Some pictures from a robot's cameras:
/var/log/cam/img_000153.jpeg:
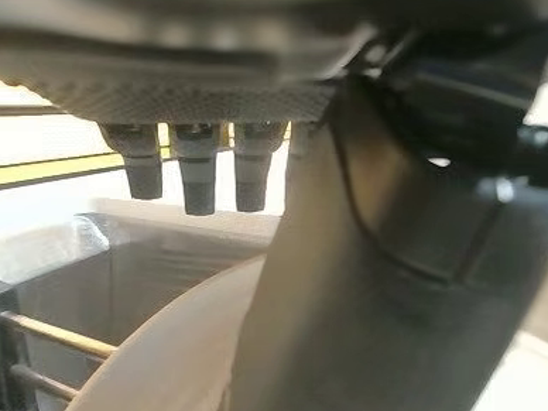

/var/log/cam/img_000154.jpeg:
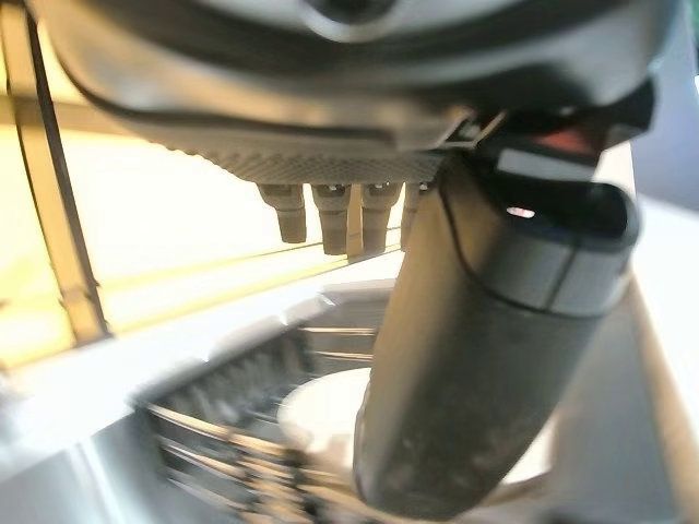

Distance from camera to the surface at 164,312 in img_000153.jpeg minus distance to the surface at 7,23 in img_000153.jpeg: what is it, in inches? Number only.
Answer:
3
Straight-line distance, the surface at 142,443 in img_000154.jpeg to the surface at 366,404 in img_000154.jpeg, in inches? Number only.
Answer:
14
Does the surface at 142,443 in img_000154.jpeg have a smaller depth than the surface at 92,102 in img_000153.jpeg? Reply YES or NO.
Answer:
NO
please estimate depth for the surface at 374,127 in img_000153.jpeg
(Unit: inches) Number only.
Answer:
2
